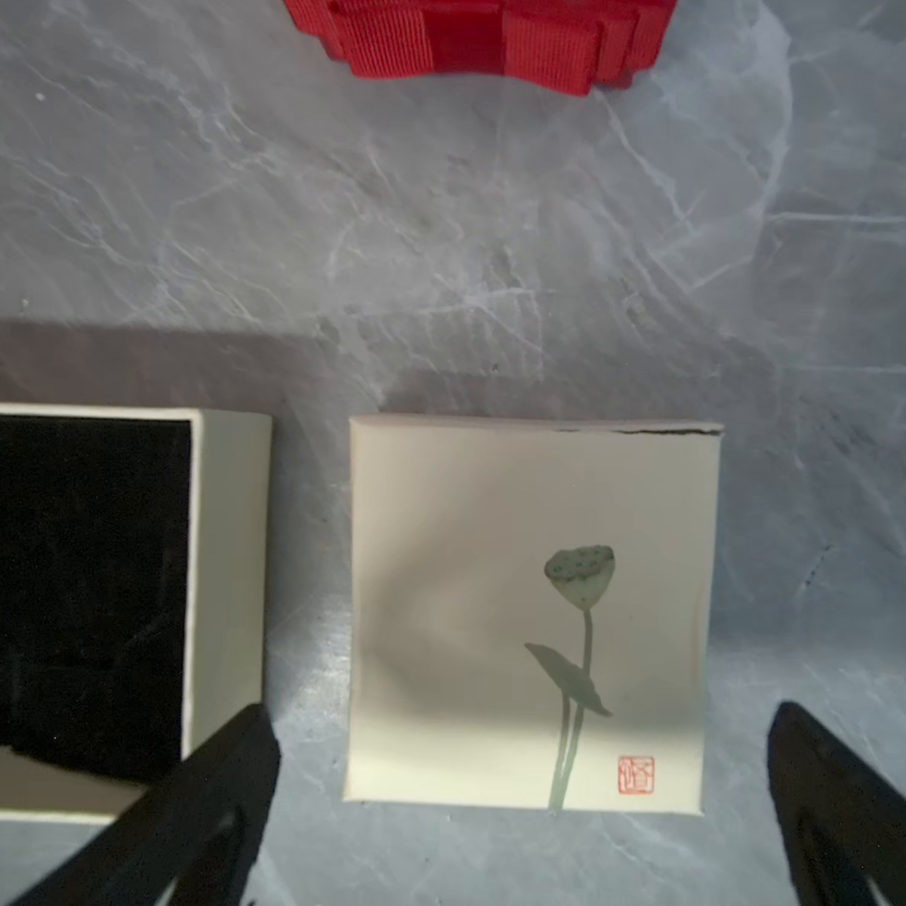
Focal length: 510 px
> How wide does the cream lid at (478, 587) measure? Use centimetres. Don't use digits.
eight centimetres
> Tell me the distance from the viewpoint to the cream lid at (478, 587). Use centimetres. Don't use digits.
twelve centimetres
